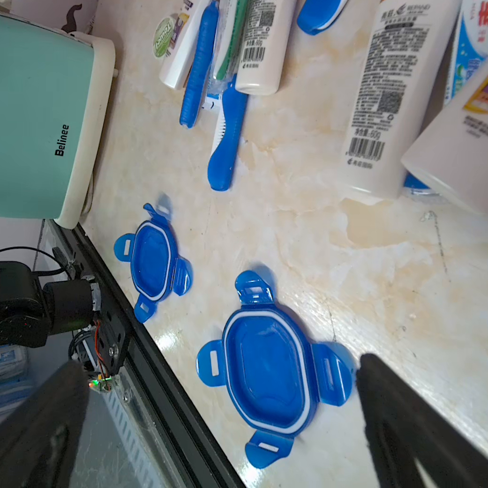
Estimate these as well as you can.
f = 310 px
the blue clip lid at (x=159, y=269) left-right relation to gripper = left
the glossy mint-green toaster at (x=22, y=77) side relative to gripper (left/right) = left
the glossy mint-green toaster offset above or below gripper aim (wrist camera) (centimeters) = 3.7 up
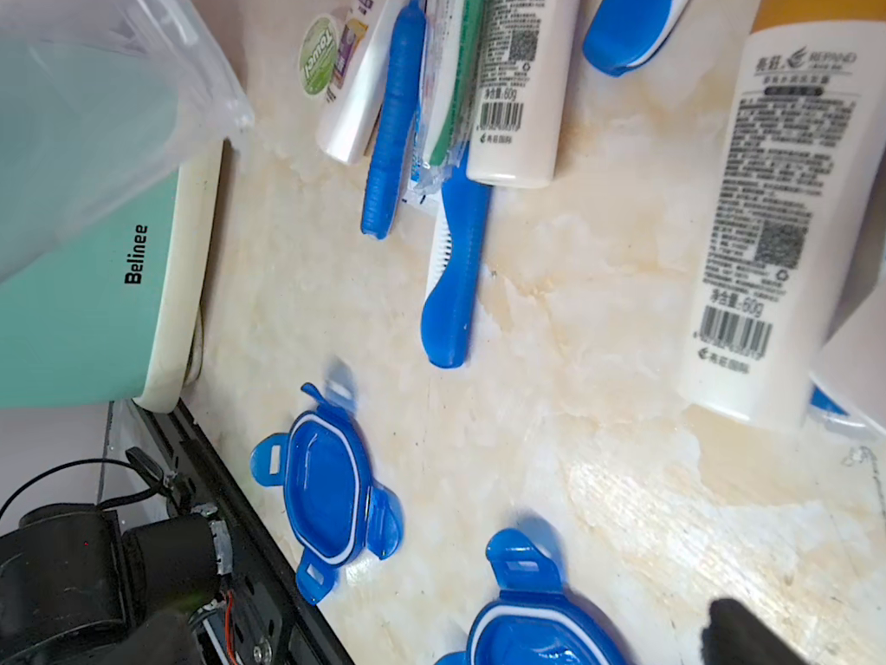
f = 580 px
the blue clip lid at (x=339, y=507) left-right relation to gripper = left
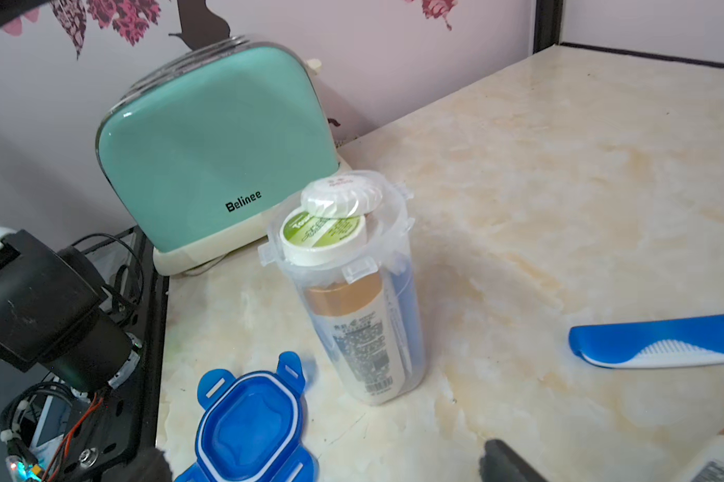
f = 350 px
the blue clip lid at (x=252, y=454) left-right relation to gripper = left
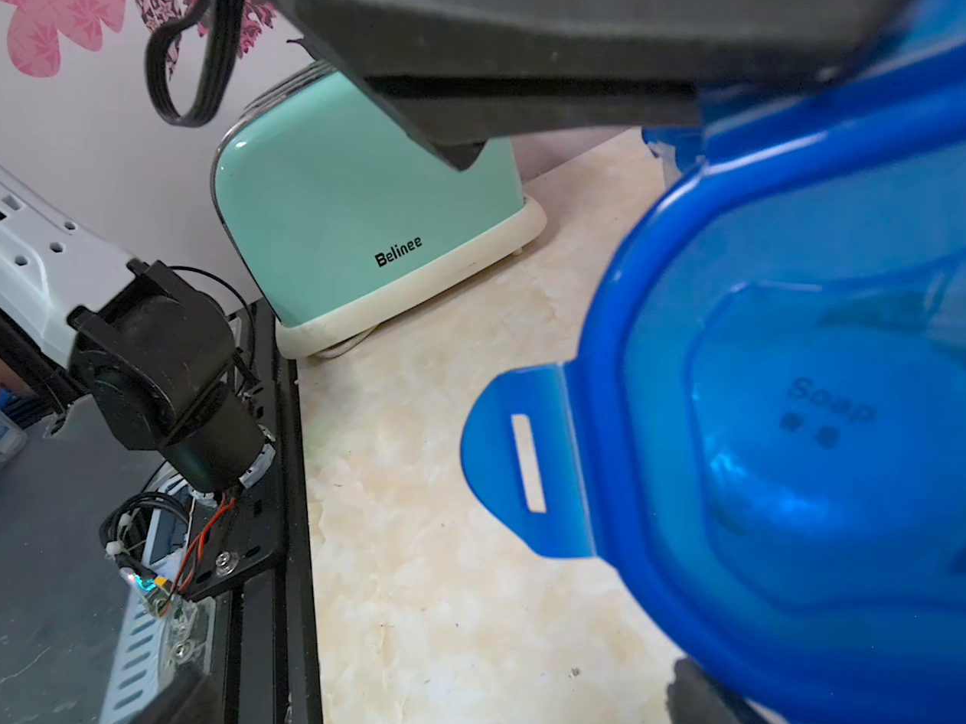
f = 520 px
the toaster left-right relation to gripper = left
